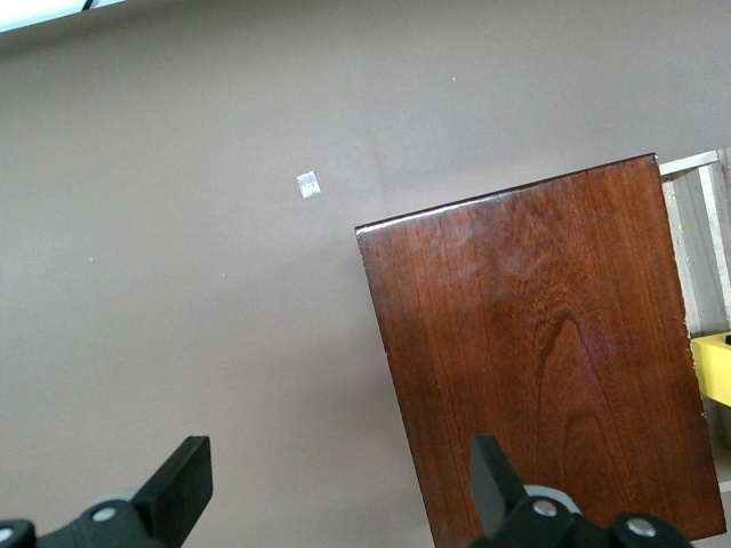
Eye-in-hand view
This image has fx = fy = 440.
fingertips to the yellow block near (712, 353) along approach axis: 251mm
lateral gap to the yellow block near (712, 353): 336mm right
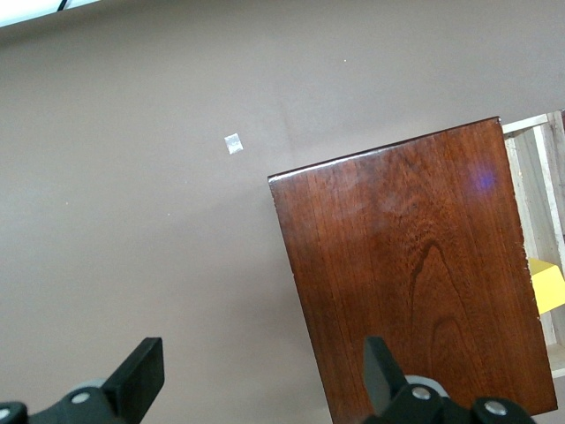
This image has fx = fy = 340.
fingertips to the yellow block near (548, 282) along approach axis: 256mm
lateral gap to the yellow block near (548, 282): 338mm right
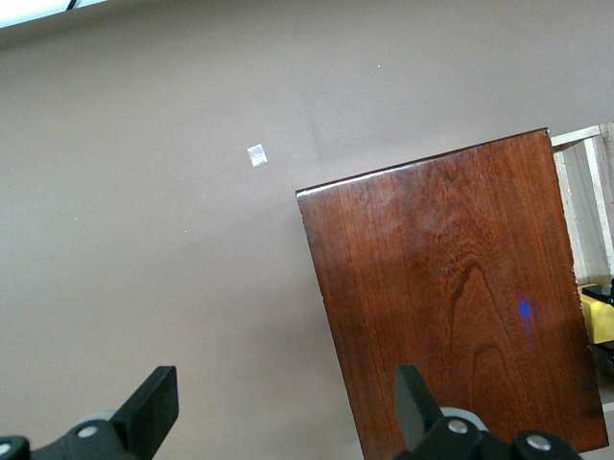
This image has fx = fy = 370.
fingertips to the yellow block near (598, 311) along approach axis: 234mm
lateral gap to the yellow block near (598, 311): 323mm right
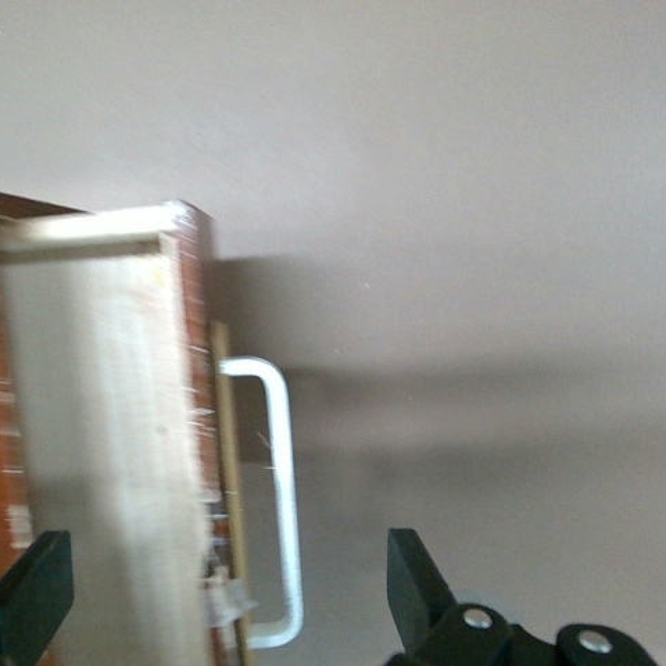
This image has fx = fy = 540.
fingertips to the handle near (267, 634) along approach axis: 134mm
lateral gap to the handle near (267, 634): 12mm right
